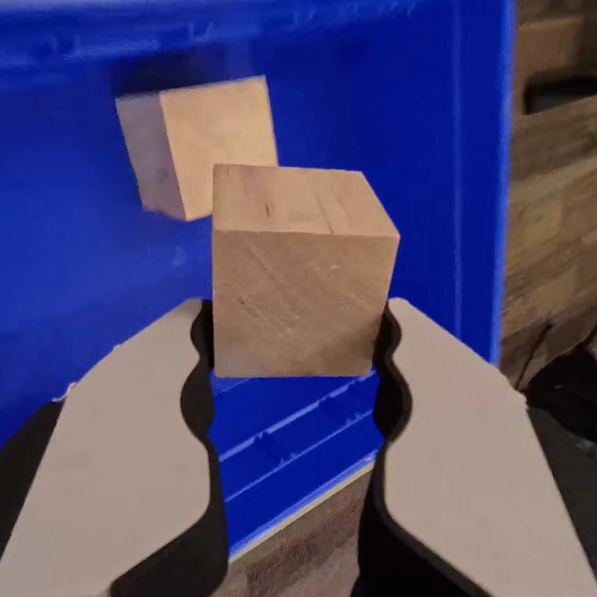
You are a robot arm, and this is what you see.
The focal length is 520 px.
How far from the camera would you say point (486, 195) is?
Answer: about 0.284 metres
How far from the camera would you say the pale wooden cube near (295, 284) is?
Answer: about 0.111 metres
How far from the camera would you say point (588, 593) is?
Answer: about 0.060 metres
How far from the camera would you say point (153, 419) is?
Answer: about 0.086 metres
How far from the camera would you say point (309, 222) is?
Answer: about 0.110 metres
